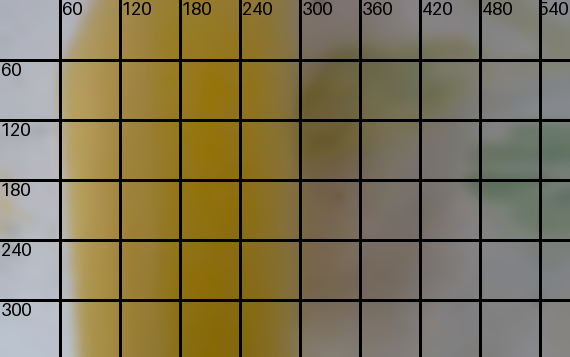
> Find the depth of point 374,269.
Roughly 0.111 meters from the viewpoint.
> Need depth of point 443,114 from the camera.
0.103 meters, roughly.
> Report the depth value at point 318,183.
About 0.114 meters from the camera.
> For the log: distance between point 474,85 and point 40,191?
Around 0.141 meters.
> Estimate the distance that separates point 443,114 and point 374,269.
Estimated: 0.035 meters.
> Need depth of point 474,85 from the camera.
Looks like 0.100 meters.
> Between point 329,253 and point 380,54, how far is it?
0.044 meters or so.
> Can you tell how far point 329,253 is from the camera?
About 0.115 meters.
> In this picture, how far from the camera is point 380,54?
Looks like 0.106 meters.
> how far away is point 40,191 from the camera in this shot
It's roughly 0.156 meters from the lens.
